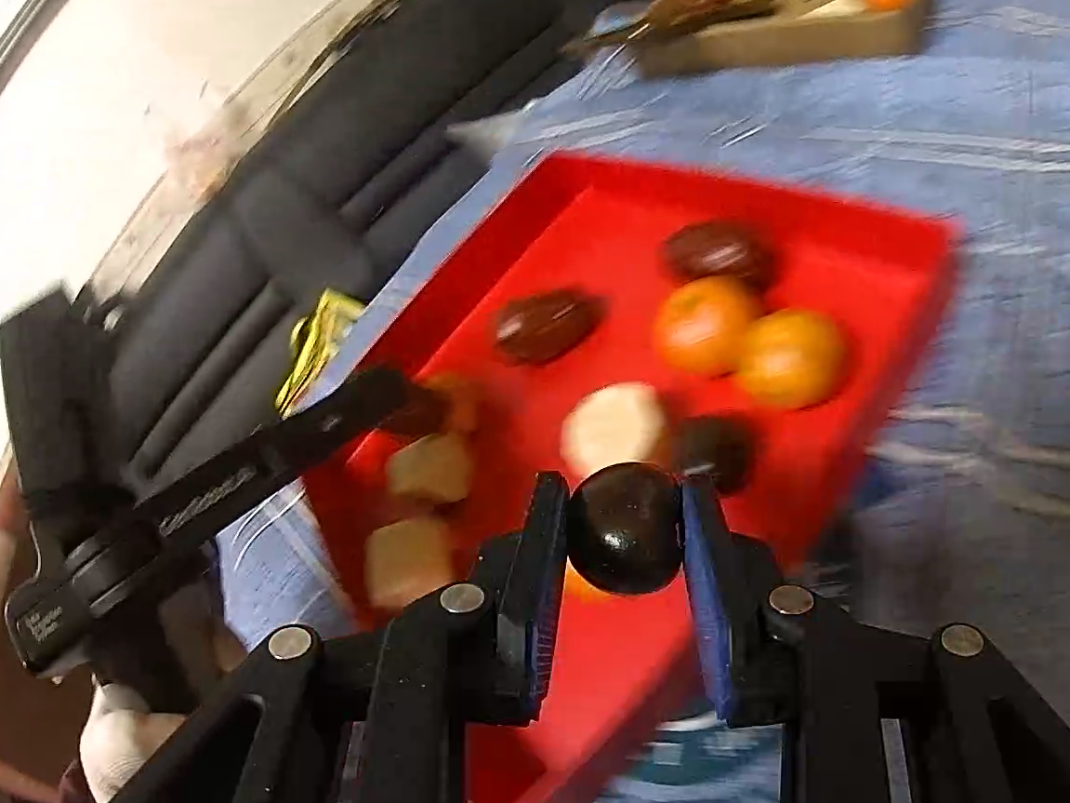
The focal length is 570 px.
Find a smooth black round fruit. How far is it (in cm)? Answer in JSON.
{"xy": [628, 529], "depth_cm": 10.9}
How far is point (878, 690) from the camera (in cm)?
6.3
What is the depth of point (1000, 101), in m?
0.221
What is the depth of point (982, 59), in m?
0.239
